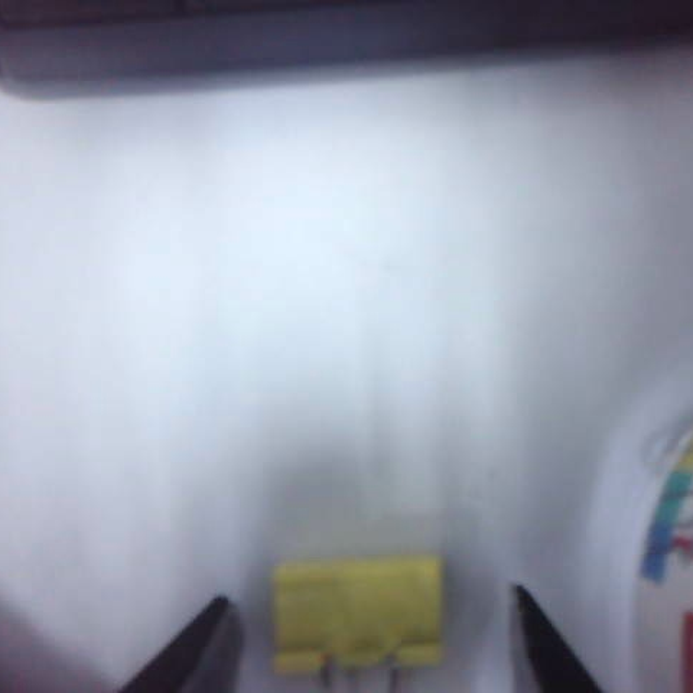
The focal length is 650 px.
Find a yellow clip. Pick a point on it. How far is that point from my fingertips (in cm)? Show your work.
Where the fingertips would meet: pixel (372, 611), depth ~ 9.5 cm
Yellow clip: pixel (355, 612), depth ~ 9.8 cm
Forward = object depth - fingertip depth = 9.8 - 9.5 = 0.3 cm
Right of the fingertips ~ -0.3 cm
Down from the fingertips ~ 0.2 cm
Total distance = sqrt(forward**2 + right**2 + down**2) = sqrt(0.3**2 + (-0.3)**2 + 0.2**2) = 0.5 cm
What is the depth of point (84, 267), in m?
0.115
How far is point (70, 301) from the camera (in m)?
0.114
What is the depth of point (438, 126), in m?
0.127
